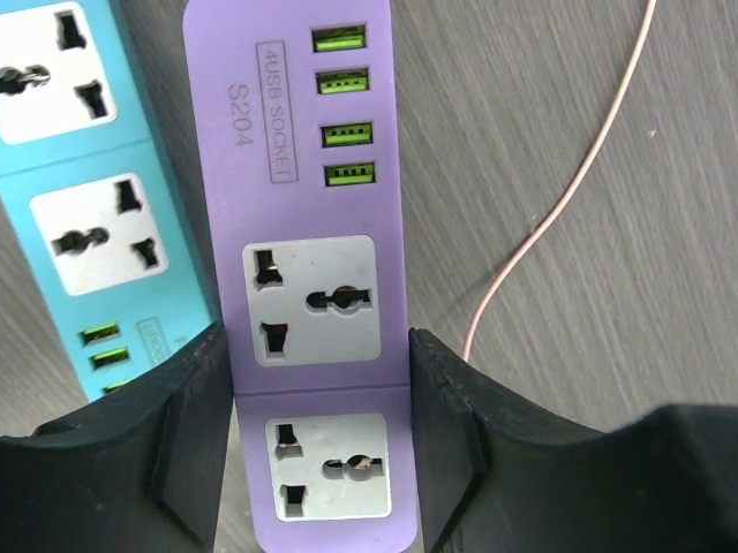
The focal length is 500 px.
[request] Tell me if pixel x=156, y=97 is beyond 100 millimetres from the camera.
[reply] Yes
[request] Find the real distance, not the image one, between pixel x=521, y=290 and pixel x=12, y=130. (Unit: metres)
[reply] 0.211 metres
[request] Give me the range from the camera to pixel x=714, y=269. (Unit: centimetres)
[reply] 27.5 centimetres
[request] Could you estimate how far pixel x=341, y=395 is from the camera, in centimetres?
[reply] 13.2 centimetres
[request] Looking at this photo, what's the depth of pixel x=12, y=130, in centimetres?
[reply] 13.7 centimetres
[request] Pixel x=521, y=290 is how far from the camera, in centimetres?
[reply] 24.2 centimetres
